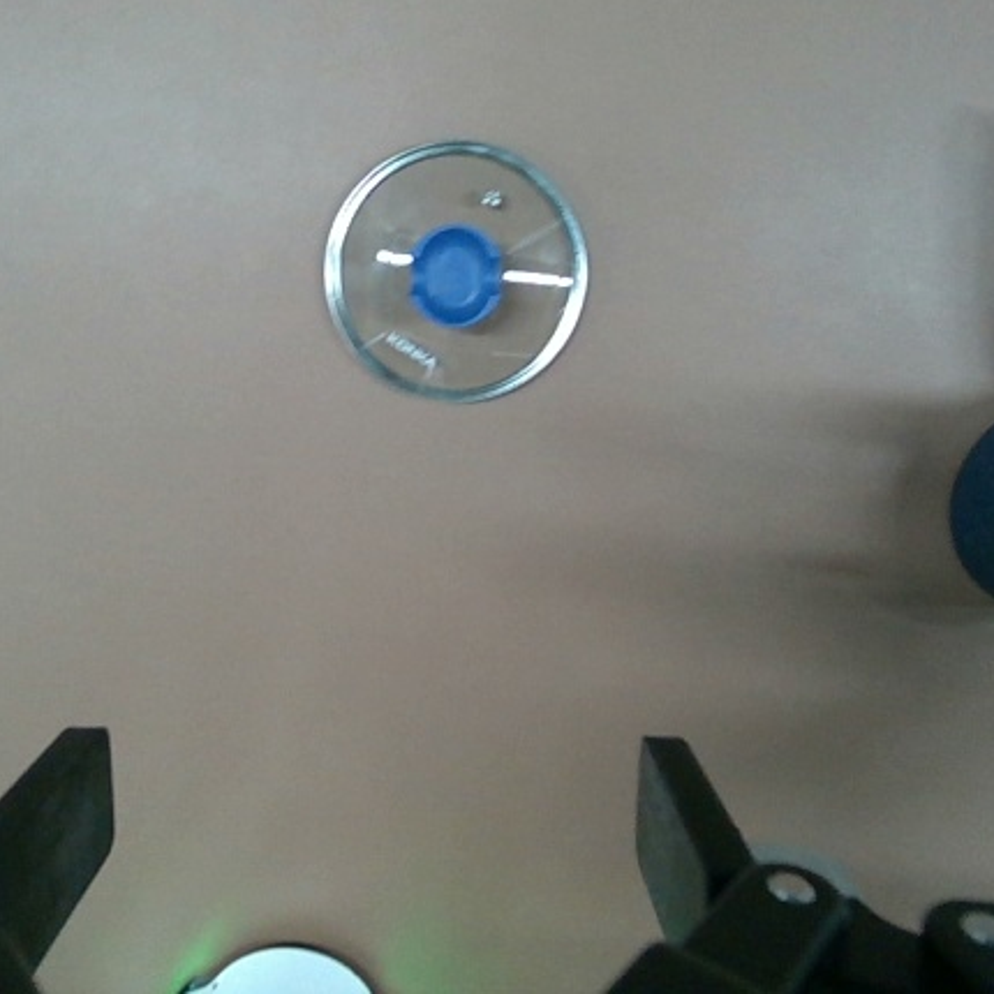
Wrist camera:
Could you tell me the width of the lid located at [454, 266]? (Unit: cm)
Approximately 17.2 cm.
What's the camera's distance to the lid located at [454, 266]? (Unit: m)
Approximately 0.547 m.
